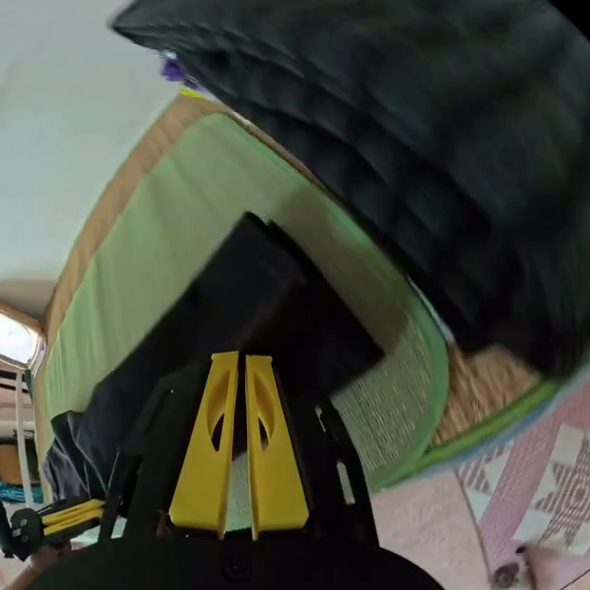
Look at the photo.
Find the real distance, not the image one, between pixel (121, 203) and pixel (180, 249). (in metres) 0.372 m
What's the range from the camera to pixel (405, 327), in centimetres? 20.8 cm
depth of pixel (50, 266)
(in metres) 0.750 m
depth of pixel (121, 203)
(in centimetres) 58.8 cm
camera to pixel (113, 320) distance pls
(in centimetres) 45.2 cm
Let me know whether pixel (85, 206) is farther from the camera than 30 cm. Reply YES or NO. YES
